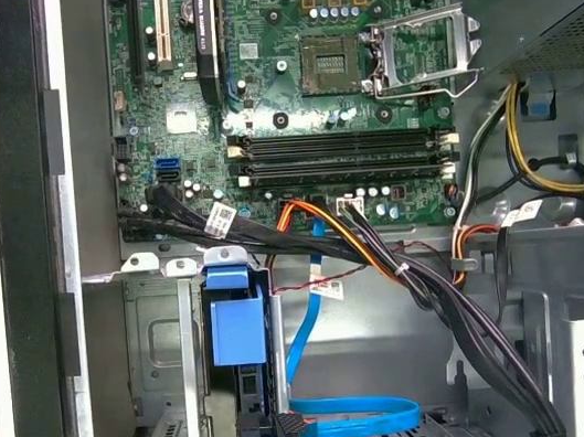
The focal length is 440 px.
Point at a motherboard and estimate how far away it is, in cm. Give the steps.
Location: (250, 108)
Opposite edges: (113, 110), (452, 110)
Apparent size = 452 − 113 = 339 px
Actual size ≈ 24.4 cm
Distance = focal length × actual size ÷ apparent size = 440 × 24.4 ÷ 339 = 31.7 cm
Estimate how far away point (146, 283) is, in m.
0.33
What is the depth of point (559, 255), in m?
0.22
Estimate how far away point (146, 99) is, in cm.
31.2
